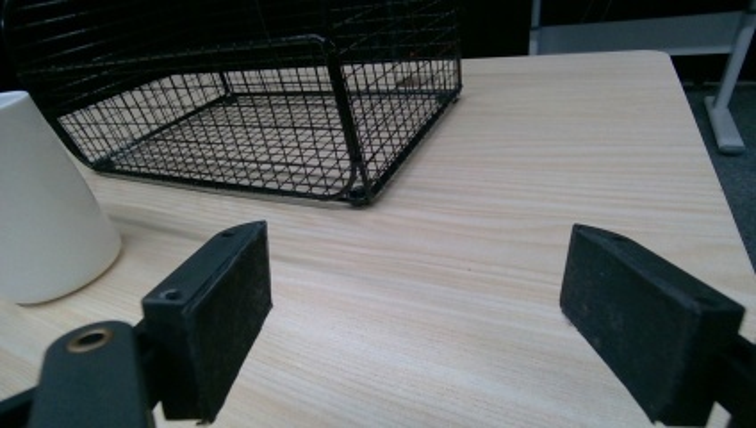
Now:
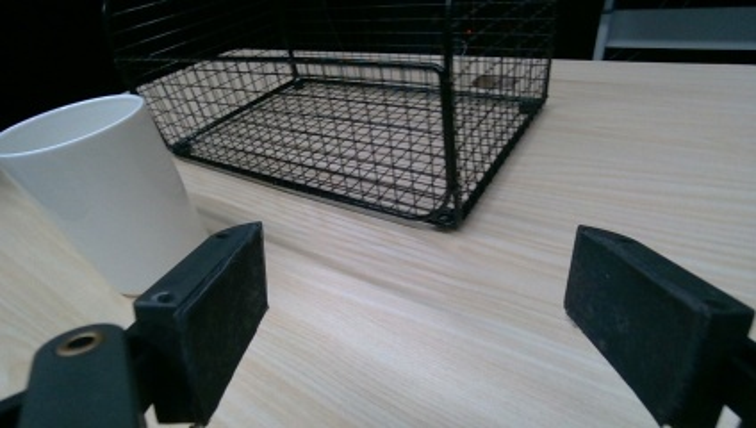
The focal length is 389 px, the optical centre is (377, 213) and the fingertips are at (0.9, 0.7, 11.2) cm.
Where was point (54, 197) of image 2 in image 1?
out of view
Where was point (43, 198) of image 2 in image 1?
out of view
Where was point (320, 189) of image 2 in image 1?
[238, 185]
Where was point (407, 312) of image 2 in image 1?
[317, 283]
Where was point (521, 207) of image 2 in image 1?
[434, 181]
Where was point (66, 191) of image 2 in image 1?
out of view
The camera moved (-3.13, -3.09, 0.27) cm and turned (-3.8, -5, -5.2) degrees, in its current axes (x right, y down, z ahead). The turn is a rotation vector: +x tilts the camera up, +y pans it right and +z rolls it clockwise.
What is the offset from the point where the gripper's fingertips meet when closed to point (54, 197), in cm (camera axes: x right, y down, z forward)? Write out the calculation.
Match in image 1: out of view, so can't triangulate
Depth by eye ~ 18.4 cm
Right of the camera ~ -15.5 cm
Down from the camera ~ -0.8 cm
Offset = (right, down, depth) - fingertips = (-15.5, -0.8, 18.4) - (0.9, 0.7, 11.2) = (-16.4, -1.5, 7.2) cm
Between the fingers? no
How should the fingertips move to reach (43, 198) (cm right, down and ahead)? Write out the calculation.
Match in image 1: out of view, so can't triangulate
Depth by eye ~ 18.5 cm
Right of the camera ~ -16.1 cm
Down from the camera ~ -0.7 cm
Offset = (right, down, depth) - fingertips = (-16.1, -0.7, 18.5) - (0.9, 0.7, 11.2) = (-17.0, -1.4, 7.3) cm
Between the fingers? no
